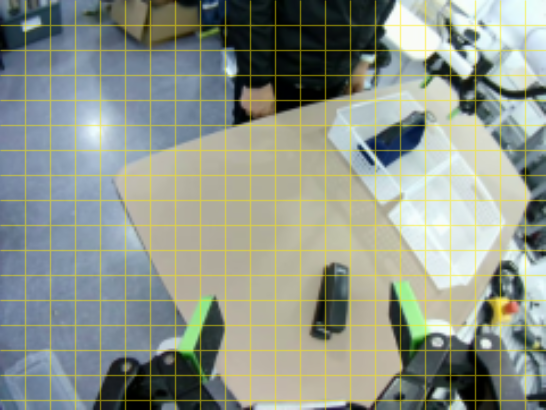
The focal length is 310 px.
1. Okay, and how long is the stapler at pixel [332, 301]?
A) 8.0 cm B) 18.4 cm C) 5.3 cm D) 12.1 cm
D)
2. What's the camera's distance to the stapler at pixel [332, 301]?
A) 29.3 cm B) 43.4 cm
B)
